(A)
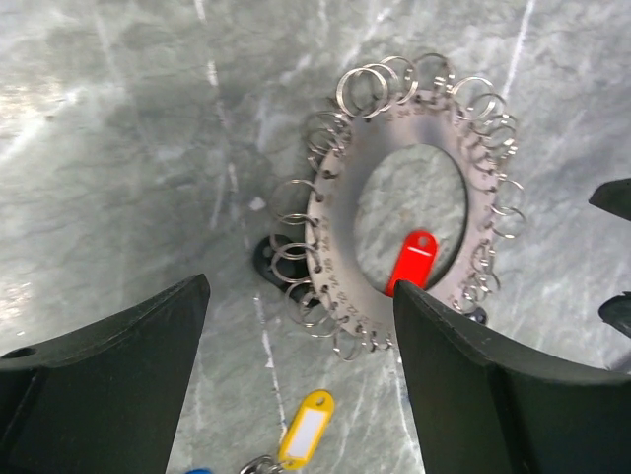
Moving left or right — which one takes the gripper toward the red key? right
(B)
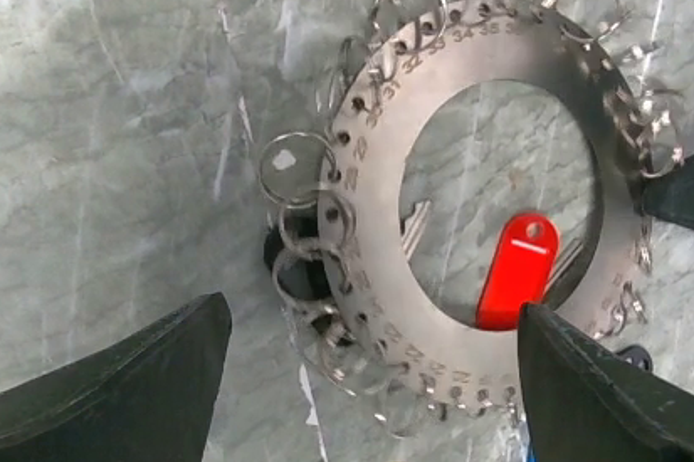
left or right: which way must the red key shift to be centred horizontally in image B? left
